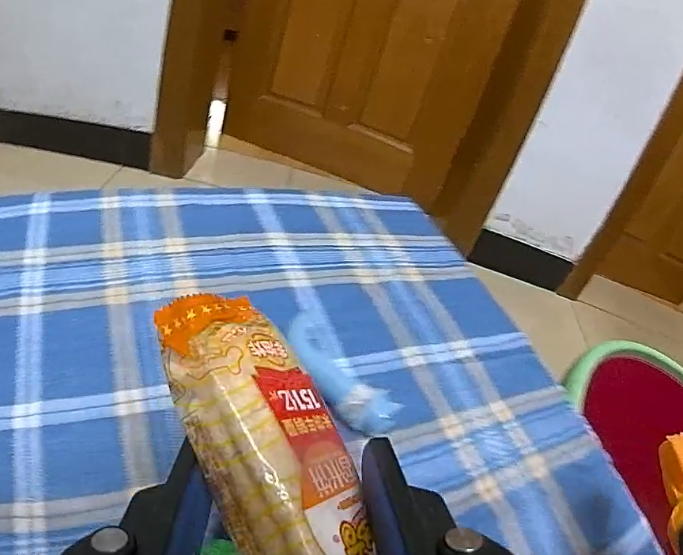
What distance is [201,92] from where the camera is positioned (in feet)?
4.235

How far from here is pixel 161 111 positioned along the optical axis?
48.15 inches

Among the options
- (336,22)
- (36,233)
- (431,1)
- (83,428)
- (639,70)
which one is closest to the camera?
(83,428)

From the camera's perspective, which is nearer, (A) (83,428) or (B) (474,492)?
(A) (83,428)

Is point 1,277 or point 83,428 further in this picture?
point 1,277

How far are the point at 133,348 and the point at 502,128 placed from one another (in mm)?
1193

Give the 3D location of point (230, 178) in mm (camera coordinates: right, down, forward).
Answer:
(-331, -305, 1428)

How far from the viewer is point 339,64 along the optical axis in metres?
1.413

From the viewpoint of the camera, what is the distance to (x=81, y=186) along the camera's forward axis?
1211 millimetres

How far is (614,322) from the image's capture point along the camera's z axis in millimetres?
1496

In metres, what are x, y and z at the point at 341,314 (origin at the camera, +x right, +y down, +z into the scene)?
(0.000, 0.020, 0.272)

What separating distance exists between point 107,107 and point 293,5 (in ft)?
2.100

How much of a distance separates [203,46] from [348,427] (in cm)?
122.7

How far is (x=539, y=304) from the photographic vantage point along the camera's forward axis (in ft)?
4.632

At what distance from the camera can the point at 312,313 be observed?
26.6cm

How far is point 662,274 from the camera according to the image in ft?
5.653

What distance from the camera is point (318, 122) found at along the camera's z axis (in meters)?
1.520

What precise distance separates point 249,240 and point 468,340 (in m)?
0.148

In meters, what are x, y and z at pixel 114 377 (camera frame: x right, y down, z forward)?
(-0.100, 0.043, 0.194)

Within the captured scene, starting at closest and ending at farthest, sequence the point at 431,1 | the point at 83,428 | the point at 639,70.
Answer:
the point at 83,428 < the point at 639,70 < the point at 431,1

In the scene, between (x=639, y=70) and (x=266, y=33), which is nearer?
(x=639, y=70)

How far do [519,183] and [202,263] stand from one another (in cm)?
120.3

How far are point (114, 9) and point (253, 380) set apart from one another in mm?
1321
